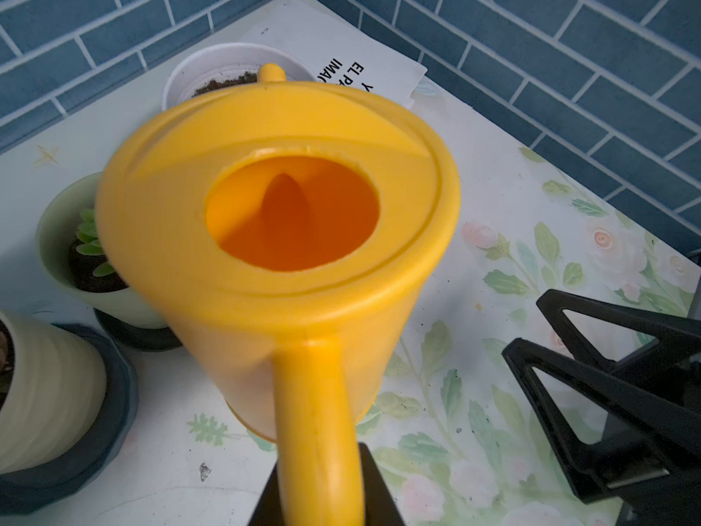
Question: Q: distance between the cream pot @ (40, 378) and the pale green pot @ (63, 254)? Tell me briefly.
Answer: Just about 0.084 m.

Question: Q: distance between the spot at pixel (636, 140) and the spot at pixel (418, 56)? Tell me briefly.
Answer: Just about 0.317 m.

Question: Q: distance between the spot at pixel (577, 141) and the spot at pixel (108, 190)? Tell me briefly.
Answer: Just about 0.556 m.

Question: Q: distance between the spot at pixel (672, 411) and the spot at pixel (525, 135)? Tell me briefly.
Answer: Just about 0.447 m.

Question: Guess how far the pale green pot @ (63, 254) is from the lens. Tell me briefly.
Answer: Approximately 0.199 m.

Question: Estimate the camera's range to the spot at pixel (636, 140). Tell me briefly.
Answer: Estimated at 0.420 m.

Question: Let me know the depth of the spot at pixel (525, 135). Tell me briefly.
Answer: Around 0.488 m.

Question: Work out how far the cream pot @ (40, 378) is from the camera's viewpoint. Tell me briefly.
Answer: 0.162 m or so.

